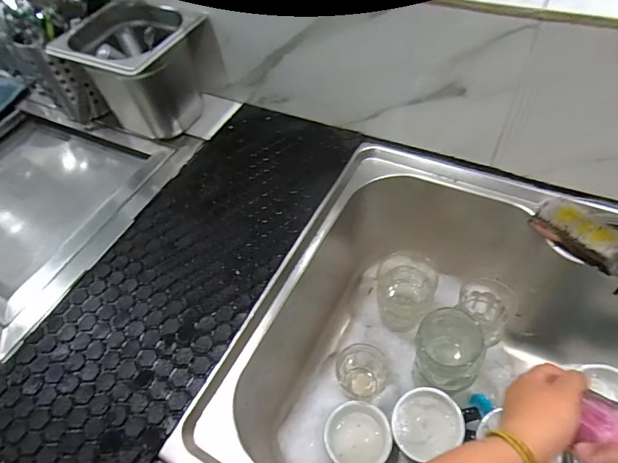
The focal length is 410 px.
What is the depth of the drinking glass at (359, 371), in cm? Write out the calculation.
Edge pixels: (363, 343), (363, 400)
Physical span ≈ 8.3 cm
Apparent span = 400 - 343 = 57 px
Distance from the camera = focal length · physical span / apparent span = 410 · 8.3 / 57 = 59.7 cm
